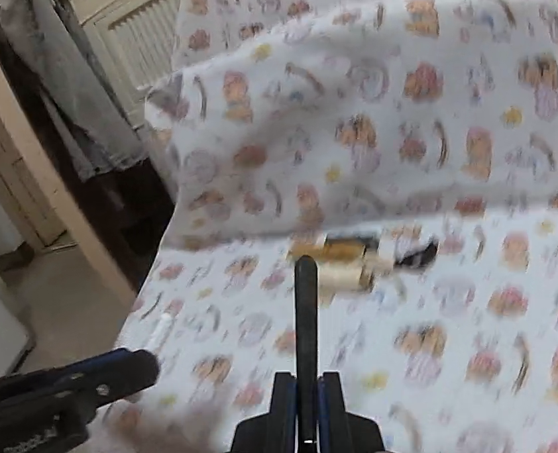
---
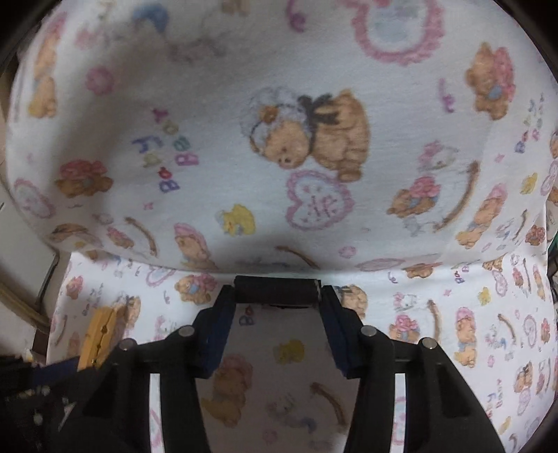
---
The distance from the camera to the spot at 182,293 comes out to 14.1 centimetres.
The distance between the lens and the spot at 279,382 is 10.3 centimetres.
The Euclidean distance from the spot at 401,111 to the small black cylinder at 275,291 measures 10.2 centimetres.
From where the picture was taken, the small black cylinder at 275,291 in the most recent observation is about 11.4 centimetres away.
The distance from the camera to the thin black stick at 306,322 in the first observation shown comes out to 13.1 centimetres.
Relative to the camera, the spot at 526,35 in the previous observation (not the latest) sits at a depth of 24.7 centimetres.
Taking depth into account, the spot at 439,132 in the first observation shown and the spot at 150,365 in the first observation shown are 27.6 centimetres apart.
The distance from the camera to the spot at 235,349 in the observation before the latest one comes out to 32.6 centimetres.
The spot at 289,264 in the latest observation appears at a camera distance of 11.8 centimetres.
